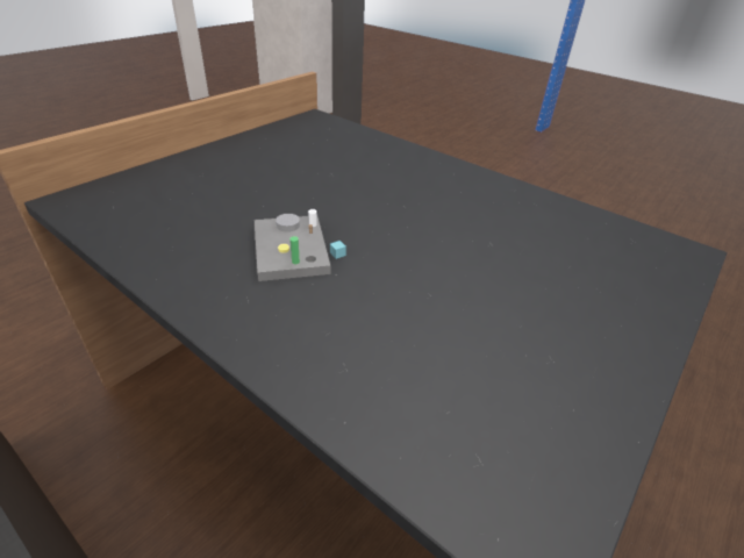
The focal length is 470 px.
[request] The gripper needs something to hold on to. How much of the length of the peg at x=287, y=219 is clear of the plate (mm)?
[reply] 14
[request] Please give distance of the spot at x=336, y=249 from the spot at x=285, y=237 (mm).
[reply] 103
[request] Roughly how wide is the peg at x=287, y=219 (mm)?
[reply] 45
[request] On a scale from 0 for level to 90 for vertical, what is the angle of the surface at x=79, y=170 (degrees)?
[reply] 90
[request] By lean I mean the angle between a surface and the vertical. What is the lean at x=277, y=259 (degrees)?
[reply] 90
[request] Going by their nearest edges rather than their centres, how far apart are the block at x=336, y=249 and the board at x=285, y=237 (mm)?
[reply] 10
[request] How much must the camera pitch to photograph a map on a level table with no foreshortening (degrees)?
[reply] 52
